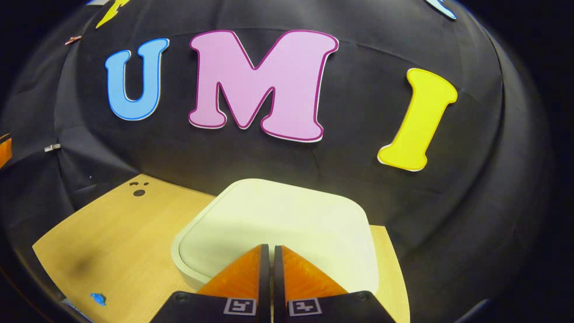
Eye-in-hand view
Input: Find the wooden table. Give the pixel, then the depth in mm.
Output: x=130, y=245, 331 millimeters
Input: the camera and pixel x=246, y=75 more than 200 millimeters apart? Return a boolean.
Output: True
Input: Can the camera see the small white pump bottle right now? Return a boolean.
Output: False
